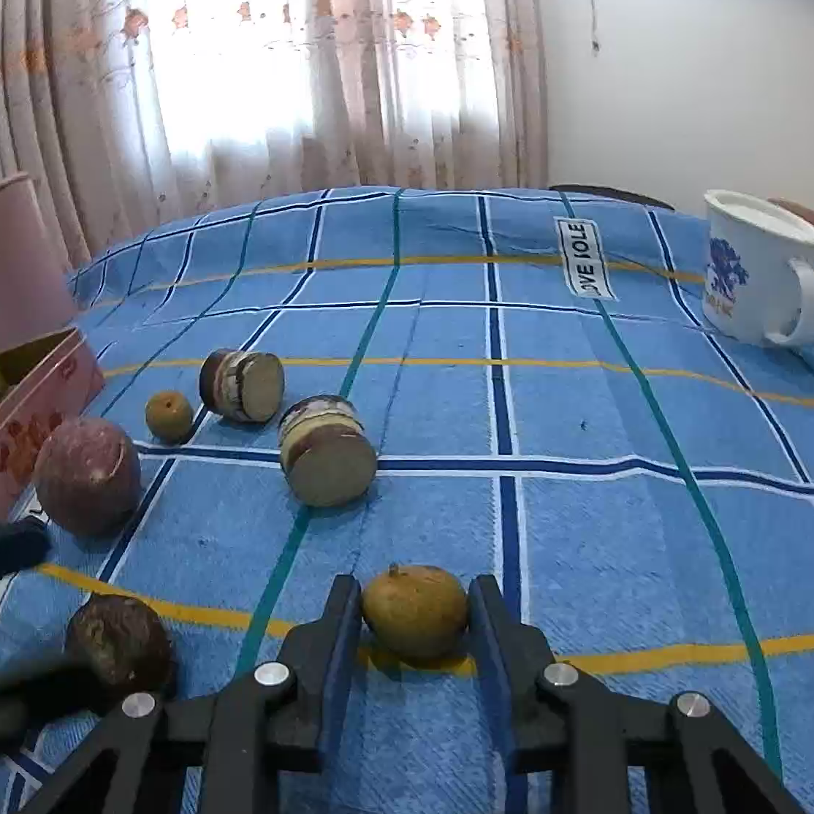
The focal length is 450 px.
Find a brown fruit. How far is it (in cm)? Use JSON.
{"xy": [415, 607], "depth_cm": 10.8}
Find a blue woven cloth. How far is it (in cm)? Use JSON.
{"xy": [756, 528], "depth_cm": 13.3}
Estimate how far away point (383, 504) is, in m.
0.164
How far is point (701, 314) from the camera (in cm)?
27.5
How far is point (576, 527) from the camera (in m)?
0.145
